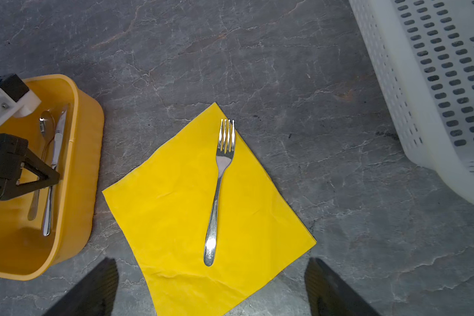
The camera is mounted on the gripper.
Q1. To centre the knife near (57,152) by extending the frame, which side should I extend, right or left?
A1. Left.

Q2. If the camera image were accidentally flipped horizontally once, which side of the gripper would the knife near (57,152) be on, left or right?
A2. Right.

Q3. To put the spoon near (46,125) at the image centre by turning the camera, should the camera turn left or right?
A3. Left.

